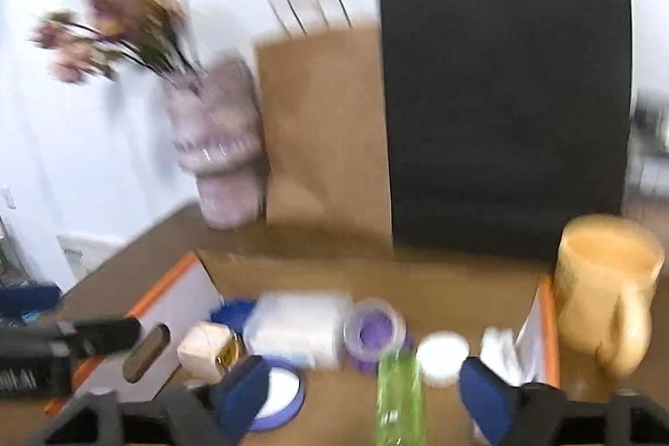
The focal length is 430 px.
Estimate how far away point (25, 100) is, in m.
0.856
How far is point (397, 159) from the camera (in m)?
0.460
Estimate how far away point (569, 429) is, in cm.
8.1
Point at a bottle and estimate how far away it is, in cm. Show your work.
Location: (401, 423)
Edges: (376, 416), (423, 416)
Size in pixels = 423 - 376 = 47 px
True size ≈ 3.2 cm
Distance from the camera = focal length × true size / size in pixels = 430 × 3.2 / 47 = 29.3 cm
